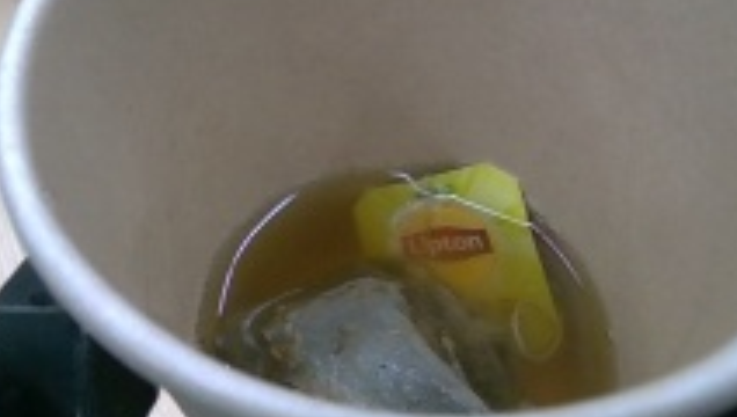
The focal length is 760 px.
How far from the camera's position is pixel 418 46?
106 mm

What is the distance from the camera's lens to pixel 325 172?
0.121 m

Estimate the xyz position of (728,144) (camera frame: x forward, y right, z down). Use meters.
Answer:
(0.079, 0.037, -0.007)

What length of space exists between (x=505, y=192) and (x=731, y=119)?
1.61 inches

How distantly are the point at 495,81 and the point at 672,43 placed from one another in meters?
0.029

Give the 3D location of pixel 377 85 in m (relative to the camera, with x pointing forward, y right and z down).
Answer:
(0.113, 0.001, -0.019)

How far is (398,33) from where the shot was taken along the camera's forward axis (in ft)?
0.340

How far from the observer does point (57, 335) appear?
0.068 meters

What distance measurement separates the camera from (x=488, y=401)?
9.8 centimetres

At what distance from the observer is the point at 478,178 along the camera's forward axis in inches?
4.60

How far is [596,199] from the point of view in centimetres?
10.2

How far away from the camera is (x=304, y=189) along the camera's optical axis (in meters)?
0.120
